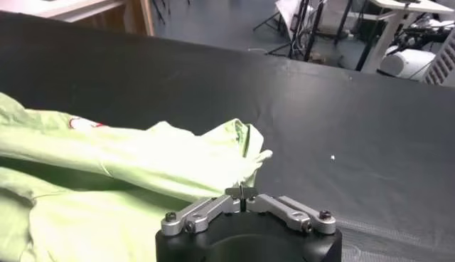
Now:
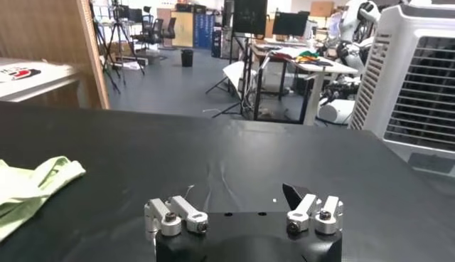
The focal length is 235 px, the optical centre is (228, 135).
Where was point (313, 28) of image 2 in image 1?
out of view
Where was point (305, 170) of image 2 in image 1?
[368, 127]
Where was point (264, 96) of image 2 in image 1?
[318, 38]
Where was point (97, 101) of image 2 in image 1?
[143, 28]
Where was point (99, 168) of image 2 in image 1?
[144, 97]
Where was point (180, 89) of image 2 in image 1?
[226, 23]
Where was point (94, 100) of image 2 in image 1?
[139, 26]
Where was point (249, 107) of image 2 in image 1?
[299, 49]
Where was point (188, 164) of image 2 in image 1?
[234, 104]
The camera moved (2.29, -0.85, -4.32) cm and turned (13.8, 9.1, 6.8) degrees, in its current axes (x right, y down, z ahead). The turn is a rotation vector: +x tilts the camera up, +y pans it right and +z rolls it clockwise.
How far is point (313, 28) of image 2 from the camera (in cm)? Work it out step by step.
In image 1: out of view, so can't triangulate
Depth by eye: about 440.1 cm
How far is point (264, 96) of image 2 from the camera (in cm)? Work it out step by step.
In image 1: (318, 38)
Lens distortion: small
With the camera's turn undone = (318, 38) rotated by (-13.8, -9.1, -6.8) degrees = (265, 95)
Parallax in x = 265 - 264 = 1 px, too small to triangulate
Depth by eye: about 353.8 cm
